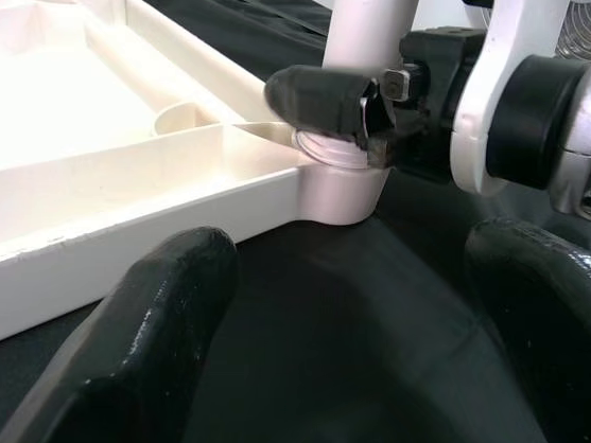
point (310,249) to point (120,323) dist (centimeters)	17.6
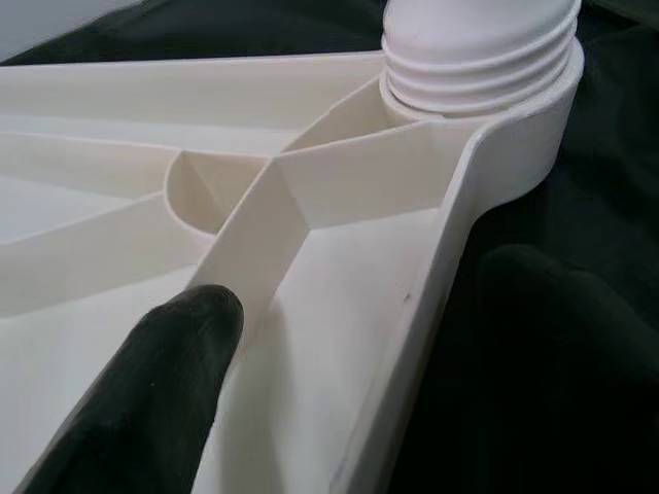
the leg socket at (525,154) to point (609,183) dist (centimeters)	3.5
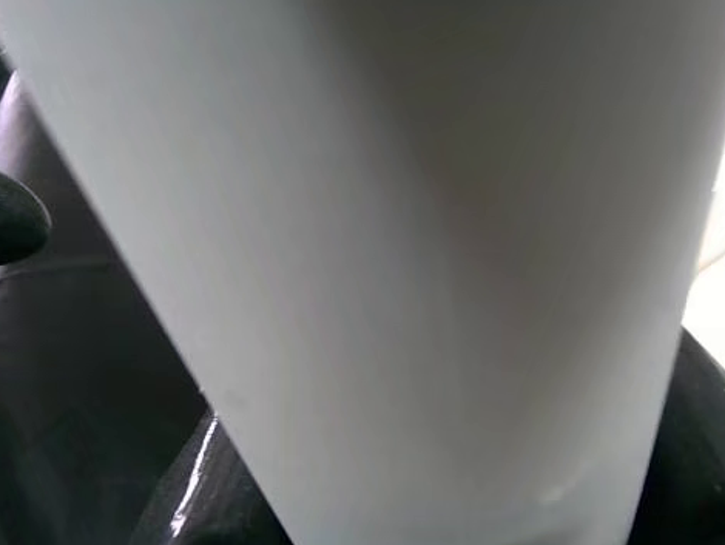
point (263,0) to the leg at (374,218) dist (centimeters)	1.7
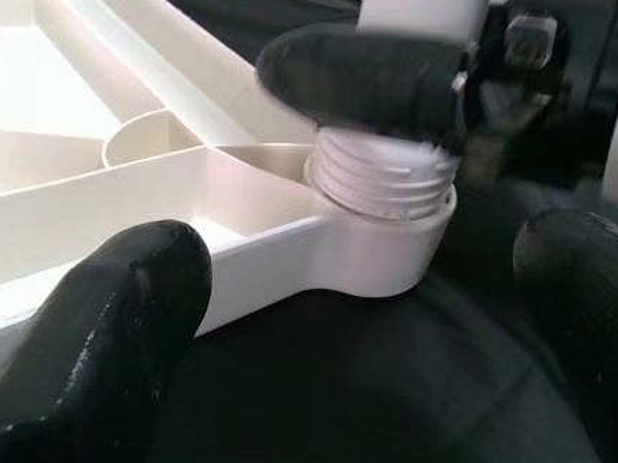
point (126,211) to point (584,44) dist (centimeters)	13.6
